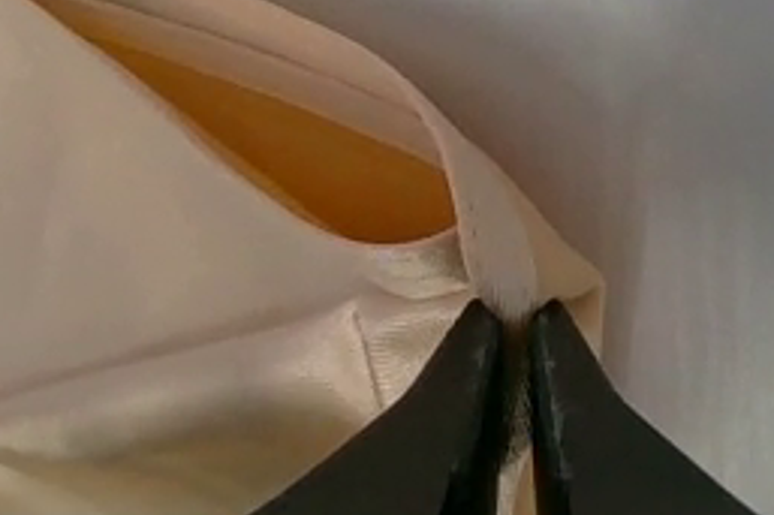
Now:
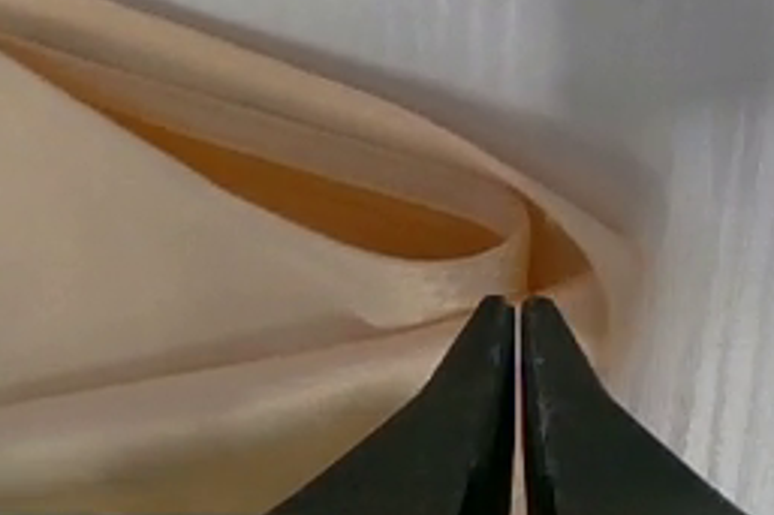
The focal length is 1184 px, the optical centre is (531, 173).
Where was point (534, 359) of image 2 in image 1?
on the gripper
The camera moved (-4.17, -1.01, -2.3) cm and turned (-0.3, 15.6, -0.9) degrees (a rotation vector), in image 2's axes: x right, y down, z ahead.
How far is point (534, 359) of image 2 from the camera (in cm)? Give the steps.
Match in image 1: it moves with the camera, so can't triangulate
Estimated depth: about 11.9 cm
